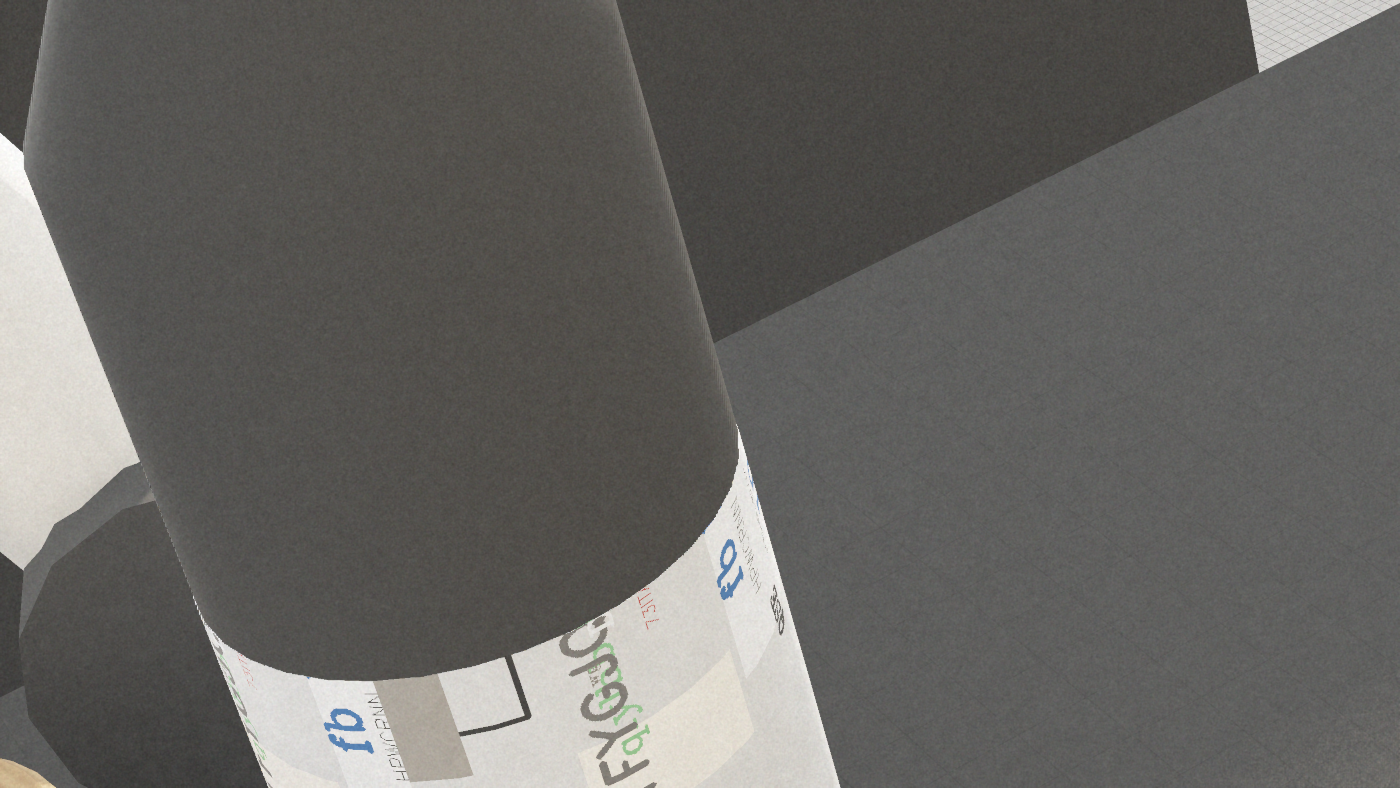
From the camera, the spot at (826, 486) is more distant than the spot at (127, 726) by 19.5 cm.
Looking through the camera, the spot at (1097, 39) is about 132.1 cm away.
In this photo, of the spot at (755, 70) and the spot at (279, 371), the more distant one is the spot at (755, 70).
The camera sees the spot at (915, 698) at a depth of 72.8 cm.
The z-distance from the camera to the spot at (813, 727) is 55.9 cm.
